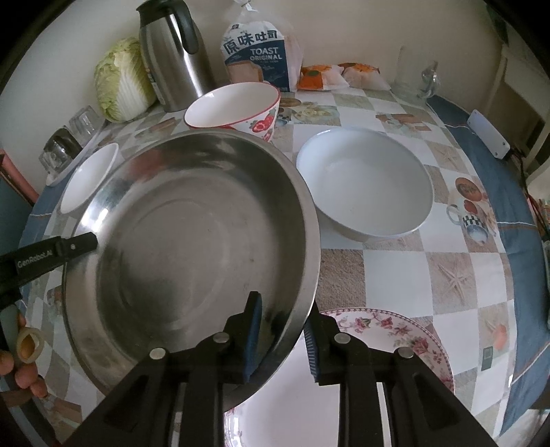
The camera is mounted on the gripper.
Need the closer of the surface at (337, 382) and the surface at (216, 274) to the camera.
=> The surface at (337, 382) sits closer.
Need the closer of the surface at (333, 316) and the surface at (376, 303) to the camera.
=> The surface at (333, 316) sits closer.
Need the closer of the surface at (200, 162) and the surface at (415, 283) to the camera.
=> The surface at (415, 283) sits closer.
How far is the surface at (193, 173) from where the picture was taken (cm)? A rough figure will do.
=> Maybe 19 cm.
